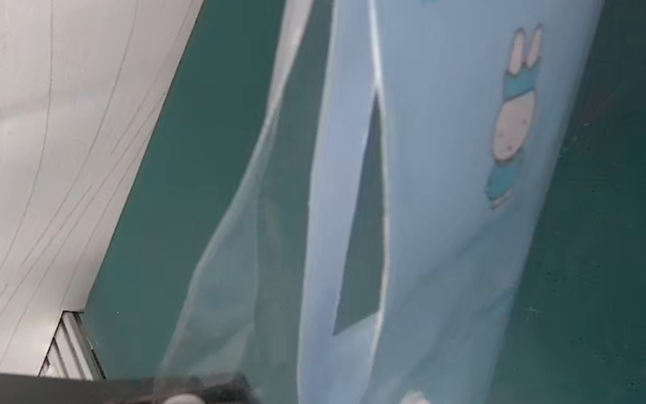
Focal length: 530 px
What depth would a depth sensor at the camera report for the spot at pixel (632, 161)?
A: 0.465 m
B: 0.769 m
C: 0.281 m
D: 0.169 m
C: 0.281 m
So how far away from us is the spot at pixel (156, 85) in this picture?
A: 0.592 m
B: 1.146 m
A: 0.592 m
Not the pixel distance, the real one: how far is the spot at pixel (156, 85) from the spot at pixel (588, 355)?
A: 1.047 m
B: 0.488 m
B: 0.488 m
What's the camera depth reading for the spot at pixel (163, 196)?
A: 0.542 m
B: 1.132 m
A: 0.542 m
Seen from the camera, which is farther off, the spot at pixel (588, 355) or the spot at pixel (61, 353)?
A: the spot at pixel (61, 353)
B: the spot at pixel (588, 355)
A: the spot at pixel (61, 353)
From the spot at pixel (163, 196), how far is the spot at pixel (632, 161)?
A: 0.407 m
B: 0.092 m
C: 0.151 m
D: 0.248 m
A: 0.407 m
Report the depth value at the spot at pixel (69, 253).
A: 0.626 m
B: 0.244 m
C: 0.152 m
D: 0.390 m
A: 0.626 m
